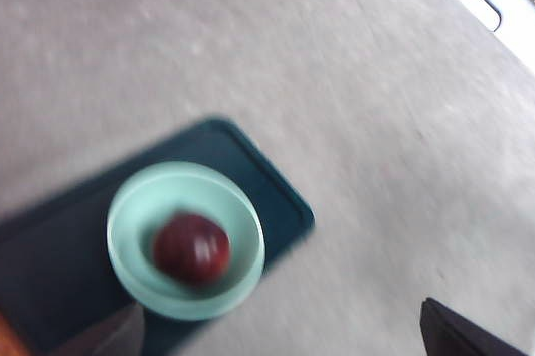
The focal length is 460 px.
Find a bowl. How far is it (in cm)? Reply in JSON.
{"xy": [134, 241], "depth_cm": 37.6}
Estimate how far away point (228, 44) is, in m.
0.561
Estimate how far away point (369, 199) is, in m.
0.528
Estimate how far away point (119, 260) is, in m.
0.334
